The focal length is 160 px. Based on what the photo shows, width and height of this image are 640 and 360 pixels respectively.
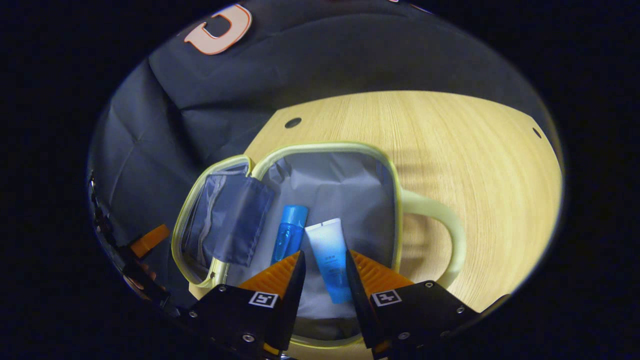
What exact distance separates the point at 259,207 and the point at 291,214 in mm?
57

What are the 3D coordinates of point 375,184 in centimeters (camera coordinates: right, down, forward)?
(7.4, -0.1, 21.5)

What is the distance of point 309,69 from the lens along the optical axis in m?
0.33

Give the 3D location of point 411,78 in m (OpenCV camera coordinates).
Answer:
(0.240, -0.323, 0.286)

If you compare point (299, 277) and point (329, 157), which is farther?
point (329, 157)

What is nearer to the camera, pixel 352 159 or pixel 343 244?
pixel 343 244

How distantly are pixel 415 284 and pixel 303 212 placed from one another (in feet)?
0.59

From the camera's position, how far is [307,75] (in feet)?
1.15

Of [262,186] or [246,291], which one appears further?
[262,186]

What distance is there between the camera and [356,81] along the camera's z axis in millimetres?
348

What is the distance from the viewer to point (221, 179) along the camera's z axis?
288mm

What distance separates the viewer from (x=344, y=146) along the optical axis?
7.86 inches

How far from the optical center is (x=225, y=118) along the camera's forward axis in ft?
1.72

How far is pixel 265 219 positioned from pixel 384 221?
0.18 metres

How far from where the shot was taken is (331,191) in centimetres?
24.2

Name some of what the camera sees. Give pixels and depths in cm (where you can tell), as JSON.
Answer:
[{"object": "upright-pointing blue bottle", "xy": [289, 234], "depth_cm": 20.2}, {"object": "pale blue plastic tube", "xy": [330, 257]}, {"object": "open yellow-rimmed grey suitcase", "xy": [395, 200]}]

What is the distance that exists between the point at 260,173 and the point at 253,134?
17.90 inches

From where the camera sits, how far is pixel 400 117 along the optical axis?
302mm
